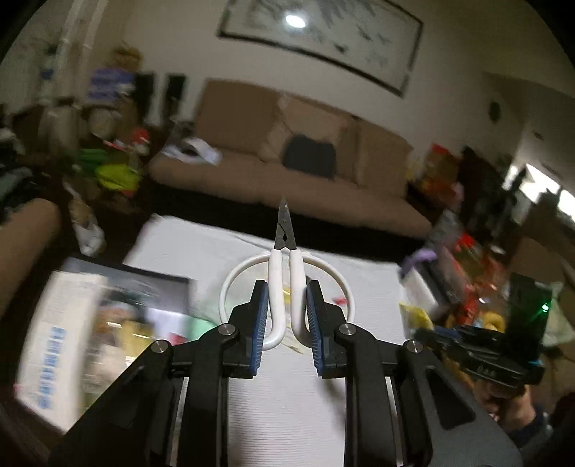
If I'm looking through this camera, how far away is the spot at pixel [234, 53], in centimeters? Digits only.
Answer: 130.4
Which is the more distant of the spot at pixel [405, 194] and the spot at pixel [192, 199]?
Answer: spot at pixel [405, 194]
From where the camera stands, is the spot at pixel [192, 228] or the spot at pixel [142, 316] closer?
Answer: spot at pixel [142, 316]
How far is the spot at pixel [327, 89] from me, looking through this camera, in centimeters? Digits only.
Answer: 154.3
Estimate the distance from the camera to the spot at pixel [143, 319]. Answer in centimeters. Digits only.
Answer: 27.7
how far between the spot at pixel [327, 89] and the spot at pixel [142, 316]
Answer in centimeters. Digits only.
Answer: 190.5
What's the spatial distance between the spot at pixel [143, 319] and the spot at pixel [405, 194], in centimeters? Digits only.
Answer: 197.9
